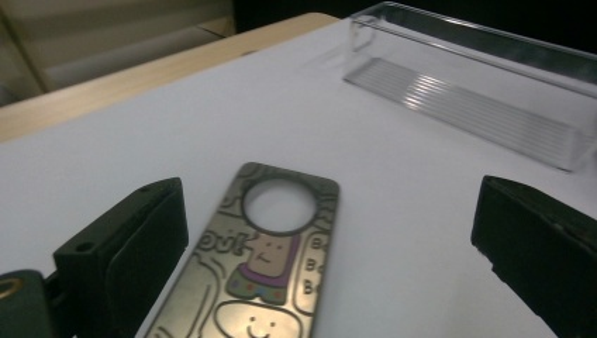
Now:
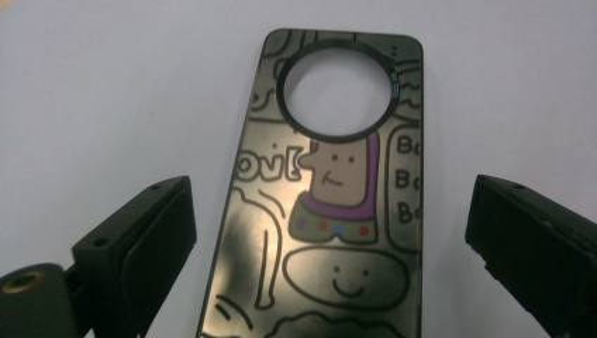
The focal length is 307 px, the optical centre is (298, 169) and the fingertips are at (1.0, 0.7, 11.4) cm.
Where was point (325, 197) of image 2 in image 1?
[256, 269]
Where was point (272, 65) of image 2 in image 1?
[241, 182]
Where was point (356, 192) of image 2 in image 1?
[278, 268]
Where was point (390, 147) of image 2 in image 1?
[307, 243]
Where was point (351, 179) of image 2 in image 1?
[276, 259]
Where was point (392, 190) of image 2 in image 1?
[302, 271]
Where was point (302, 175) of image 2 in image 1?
[243, 252]
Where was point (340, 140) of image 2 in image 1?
[274, 234]
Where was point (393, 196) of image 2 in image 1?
[302, 275]
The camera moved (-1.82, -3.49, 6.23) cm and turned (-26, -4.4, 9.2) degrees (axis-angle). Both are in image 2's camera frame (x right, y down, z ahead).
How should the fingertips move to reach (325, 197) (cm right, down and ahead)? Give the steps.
Match in image 1: (256, 269)
Lens distortion: small
With the camera's turn undone = (256, 269) rotated by (26, 4.4, -9.2) degrees = (286, 130)
Parallax in y = 130 − 197 = -67 px
Pixels from centre = 130 − 169 = -39 px
Depth = (focal length × move down − pixels from centre × move ahead) ÷ parallax = (307 × (-3.49) − (-39) × 6.23) ÷ (-67) = (-1071.43 − (-242.97)) ÷ (-67) = -828.46 ÷ (-67) = 12.4 cm
Right of the camera = (x − centre x) × depth ÷ focal length = (325 − 298) × 12.4 ÷ 307 = 1.1 cm
Down from the camera = (y − centre y) × depth ÷ focal length = (197 − 169) × 12.4 ÷ 307 = 1.1 cm
From the fingertips = (right, down, depth) − fingertips = (1.1, 1.1, 12.4) − (1.0, 0.7, 11.4) = (0.1, 0.4, 1.0) cm
If I closed now, would that point be between the fingertips? maybe
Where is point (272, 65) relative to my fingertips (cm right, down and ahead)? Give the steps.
Match in image 1: (241, 182)
Lens distortion: small
With the camera's turn undone = (241, 182) rotated by (26, 4.4, -9.2) degrees = (253, 44)
Parallax in y = 44 − 65 = -21 px
Pixels from centre = 44 − 169 = -125 px
Depth = (focal length × move down − pixels from centre × move ahead) ÷ parallax = (307 × (-3.49) − (-125) × 6.23) ÷ (-21) = (-1071.43 − (-778.75)) ÷ (-21) = -292.68 ÷ (-21) = 13.9 cm
Right of the camera = (x − centre x) × depth ÷ focal length = (272 − 298) × 13.9 ÷ 307 = -1.2 cm
Down from the camera = (y − centre y) × depth ÷ focal length = (65 − 169) × 13.9 ÷ 307 = -4.7 cm
From the fingertips = (right, down, depth) − fingertips = (-1.2, -4.7, 13.9) − (1.0, 0.7, 11.4) = (-2.2, -5.4, 2.5) cm
If I closed now, would that point be between the fingertips? no
